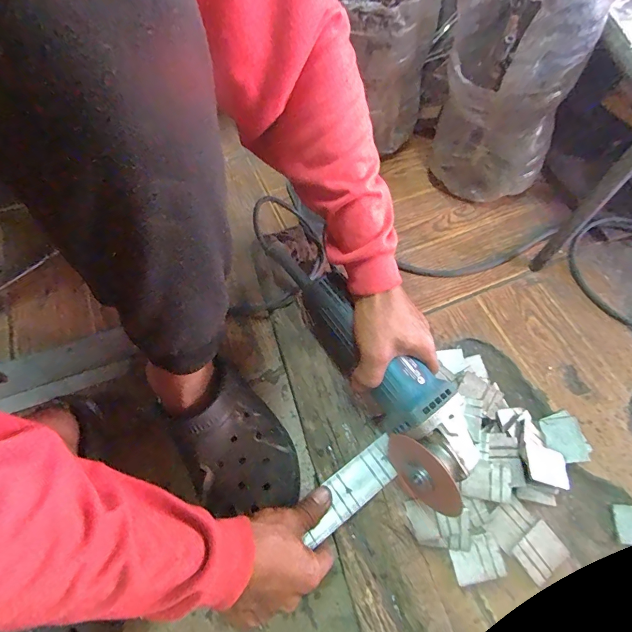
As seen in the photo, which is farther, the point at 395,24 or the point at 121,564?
the point at 395,24

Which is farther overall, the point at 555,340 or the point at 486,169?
the point at 486,169

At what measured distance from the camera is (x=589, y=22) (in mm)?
408

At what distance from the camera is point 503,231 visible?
605mm

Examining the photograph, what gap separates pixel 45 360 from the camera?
1.591 feet

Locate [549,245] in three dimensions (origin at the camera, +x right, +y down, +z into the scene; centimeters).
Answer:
(33.0, -9.9, 53.8)

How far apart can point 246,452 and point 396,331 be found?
0.197m

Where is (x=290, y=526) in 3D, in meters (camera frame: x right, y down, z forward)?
(-0.022, 0.178, 0.323)

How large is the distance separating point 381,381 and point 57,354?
414mm

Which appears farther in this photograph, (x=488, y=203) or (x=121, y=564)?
(x=488, y=203)

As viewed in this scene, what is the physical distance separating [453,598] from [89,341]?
51.7cm

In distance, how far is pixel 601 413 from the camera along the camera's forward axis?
465 mm

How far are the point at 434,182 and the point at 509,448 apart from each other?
439 millimetres

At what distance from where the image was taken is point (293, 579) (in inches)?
11.71

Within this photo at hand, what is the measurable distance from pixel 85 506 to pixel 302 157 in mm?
296

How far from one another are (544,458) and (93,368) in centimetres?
55.7

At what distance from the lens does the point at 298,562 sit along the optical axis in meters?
0.305

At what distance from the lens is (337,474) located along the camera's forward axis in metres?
0.391

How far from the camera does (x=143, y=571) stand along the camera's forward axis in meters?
0.232

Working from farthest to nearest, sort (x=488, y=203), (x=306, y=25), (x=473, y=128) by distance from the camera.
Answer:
1. (x=488, y=203)
2. (x=473, y=128)
3. (x=306, y=25)

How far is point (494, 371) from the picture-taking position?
500 millimetres

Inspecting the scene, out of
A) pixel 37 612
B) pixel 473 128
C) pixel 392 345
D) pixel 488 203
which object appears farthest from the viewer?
pixel 488 203

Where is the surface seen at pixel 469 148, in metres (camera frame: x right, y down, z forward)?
(0.226, -0.246, 0.561)
